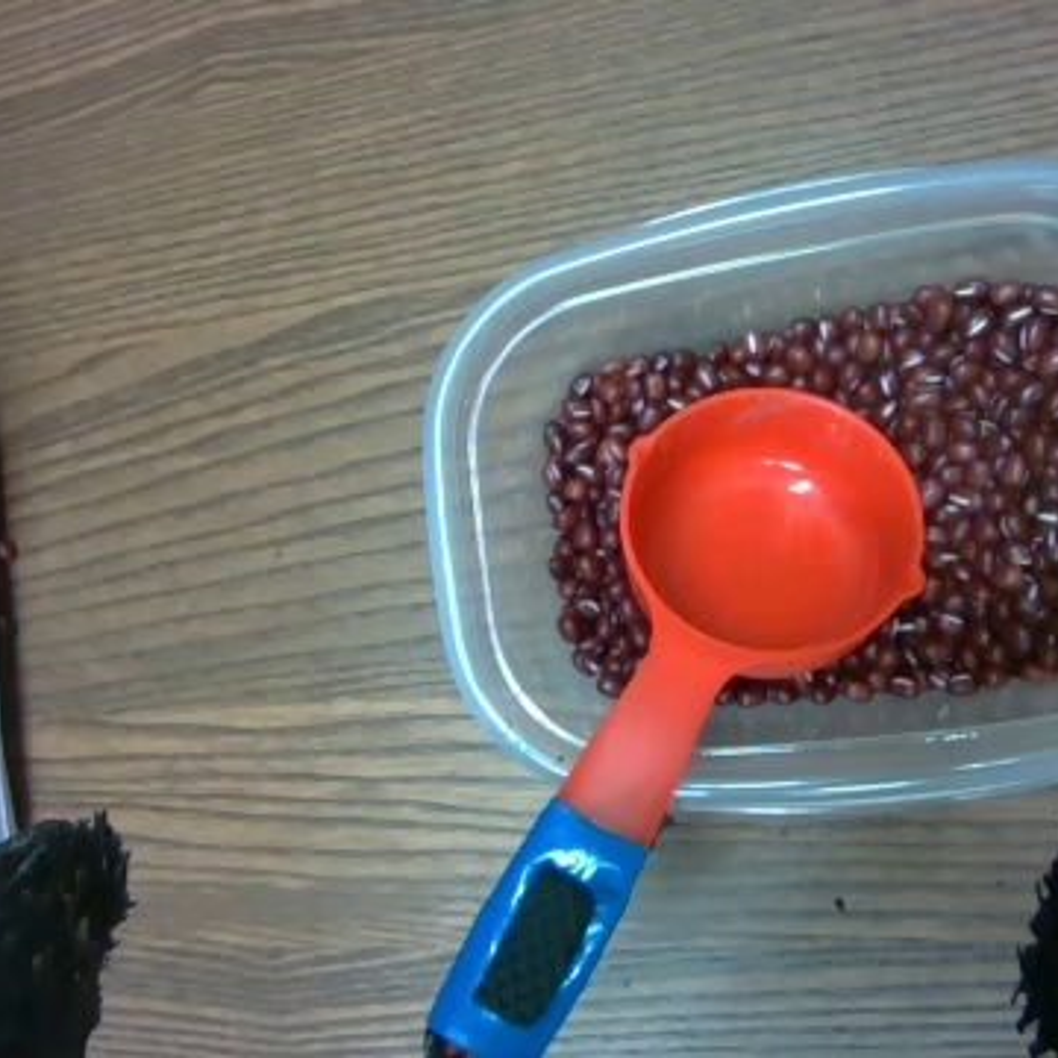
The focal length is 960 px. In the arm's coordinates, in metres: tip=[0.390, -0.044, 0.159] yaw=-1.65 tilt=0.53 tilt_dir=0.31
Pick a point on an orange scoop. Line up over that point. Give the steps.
Orange scoop: pixel (768, 489)
Going straight down, the gripper lands at: (695, 731)
Gap right in the picture ≈ 0.013 m
Gap up in the picture ≈ 0.050 m
Picture right, in the arm's axes = (cos(yaw), sin(yaw)) = (cos(-1.65), sin(-1.65)) = (-0.079, -0.997)
Picture up, in the arm's axes = (-sin(yaw), cos(yaw)) = (0.997, -0.079)
Move = gap right * picture right + gap up * picture up = 0.013 * (-0.079, -0.997) + 0.050 * (0.997, -0.079) = (0.049, -0.017) m
Goal = tip + move = (0.390, -0.044) + (0.049, -0.017) = (0.439, -0.061) m
Distance to move = sqrt(0.049^2 + (-0.017)^2) = 0.052 m
Lined up before the move (within 0.02 m)? 0.052 >= 0.02, so no
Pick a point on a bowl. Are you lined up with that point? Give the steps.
Bowl: pixel (762, 260)
Going straight down, the gripper lands at: (695, 731)
Gap right in the picture ≈ 0.013 m
Gap up in the picture ≈ 0.095 m
Picture right, in the arm's axes = (cos(yaw), sin(yaw)) = (cos(-1.65), sin(-1.65)) = (-0.079, -0.997)
Picture up, in the arm's axes = (-sin(yaw), cos(yaw)) = (0.997, -0.079)
Move = gap right * picture right + gap up * picture up = 0.013 * (-0.079, -0.997) + 0.095 * (0.997, -0.079) = (0.094, -0.020) m
Goal = tip + move = (0.390, -0.044) + (0.094, -0.020) = (0.484, -0.064) m
Distance to move = sqrt(0.094^2 + (-0.020)^2) = 0.096 m
Lined up (within 0.02 m)? 0.096 >= 0.02, so no
